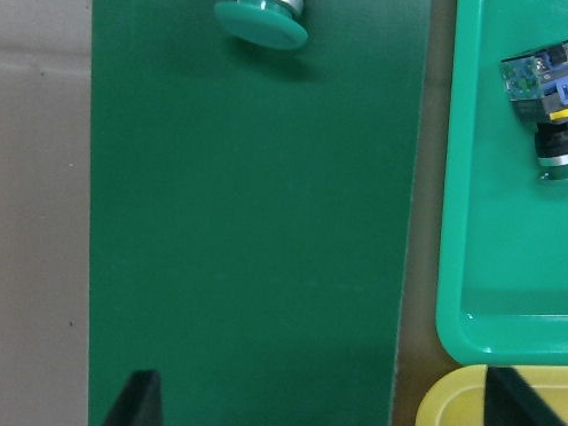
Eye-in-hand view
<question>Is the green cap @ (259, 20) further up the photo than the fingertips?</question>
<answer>yes</answer>
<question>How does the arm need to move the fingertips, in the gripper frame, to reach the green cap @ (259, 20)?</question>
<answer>left: 0.021 m, up: 0.121 m, forward: 0.061 m</answer>
